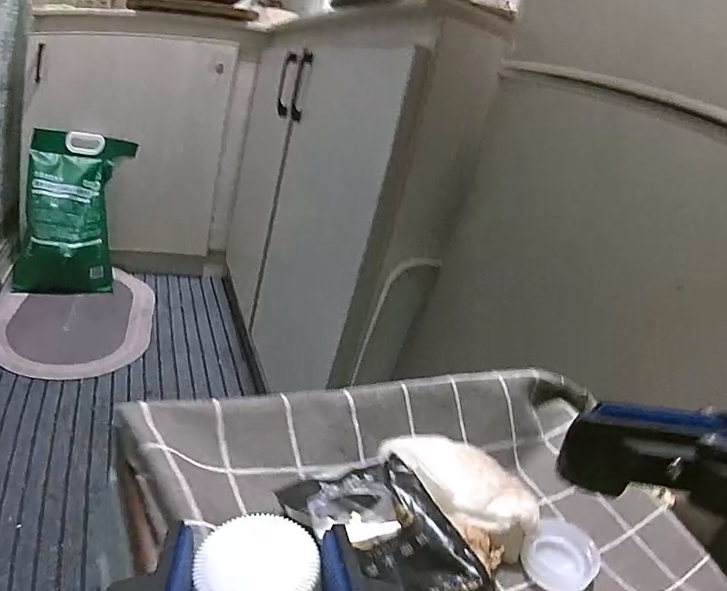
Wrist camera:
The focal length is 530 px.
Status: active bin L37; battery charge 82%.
Q1. Depth reading at the spot at (639, 163)?
A1. 13.7 in

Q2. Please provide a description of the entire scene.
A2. In the foreground, a gripper is positioned over a container lined with checked fabric, which holds a black wrapper, a crumpled whitish item and a small translucent cap. Behind it are pale cabinets with dark handles and a dark floor with lengthwise stripes. A large bag with a carrying handle stands on an oval mat at the left.

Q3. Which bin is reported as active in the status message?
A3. The active bin is L37.

Q4. What's the camera's distance to the point seen at (257, 567)?
A4. 4.1 in

Q5. How far does the camera sit from the black wrapper seen at (407, 534)?
A5. 6.6 in

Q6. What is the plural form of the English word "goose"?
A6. The plural form of "goose" is "geese".

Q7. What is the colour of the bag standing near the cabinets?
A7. The bag is green.

Q8. What's the 3D distance the spot at (37, 208) to the spot at (254, 308)?
A8. 24.0 in

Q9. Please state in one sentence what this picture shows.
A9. The picture shows a gripper with a round, ridged white object between its fingers, above a cloth-lined container holding discarded items, in a room with pale cabinets.

